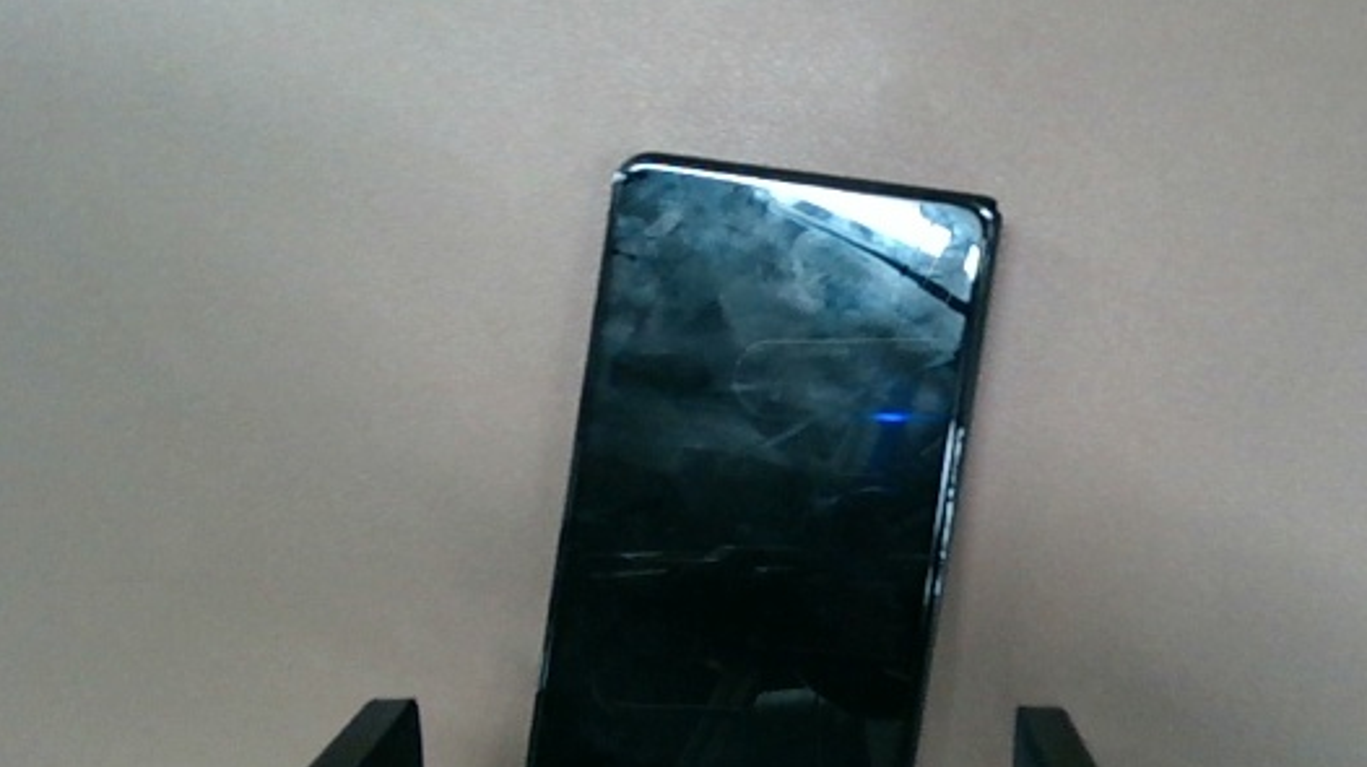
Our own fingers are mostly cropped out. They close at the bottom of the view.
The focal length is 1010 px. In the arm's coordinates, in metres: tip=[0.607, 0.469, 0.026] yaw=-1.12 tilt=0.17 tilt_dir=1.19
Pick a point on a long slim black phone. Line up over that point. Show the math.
Long slim black phone: at (791, 321)
Spot straight below the gripper: (747, 691)
Gap right in the picture: about 0.009 m
Gap up in the picture: about 0.068 m
Picture right, in the arm's axes = (cos(yaw), sin(yaw)) = (cos(-1.12), sin(-1.12)) = (0.436, -0.900)
Picture up, in the arm's axes = (-sin(yaw), cos(yaw)) = (0.900, 0.436)
Move = gap right * picture right + gap up * picture up = 0.009 * (0.436, -0.900) + 0.068 * (0.900, 0.436) = (0.065, 0.022) m
Goal = tip + move = (0.607, 0.469) + (0.065, 0.022) = (0.672, 0.491) m
Length of the move = sqrt(0.065^2 + 0.022^2) = 0.069 m
Already lined up (within 0.02 m)? 0.069 >= 0.02, so no
